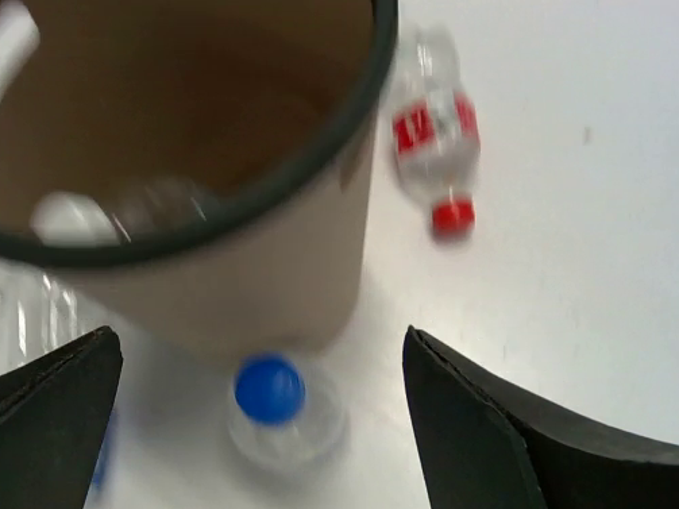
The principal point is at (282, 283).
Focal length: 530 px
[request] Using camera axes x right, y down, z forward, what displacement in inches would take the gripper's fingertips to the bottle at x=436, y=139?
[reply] [4.7, -4.8, 9.3]
